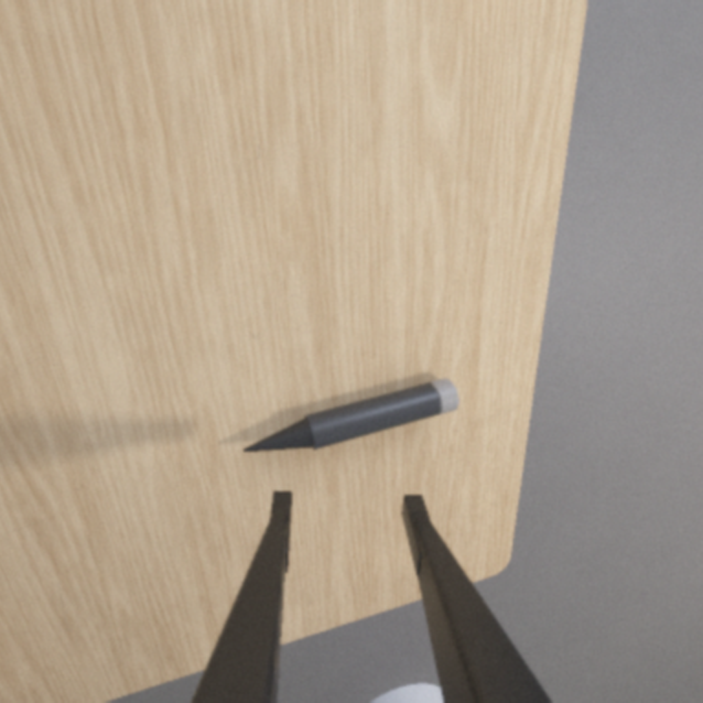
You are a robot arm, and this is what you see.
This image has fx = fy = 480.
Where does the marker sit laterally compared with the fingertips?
Right 1.0 cm
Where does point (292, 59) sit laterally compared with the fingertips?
Left 2.1 cm
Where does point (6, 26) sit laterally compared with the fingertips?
Left 10.7 cm
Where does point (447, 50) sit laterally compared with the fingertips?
Right 3.8 cm
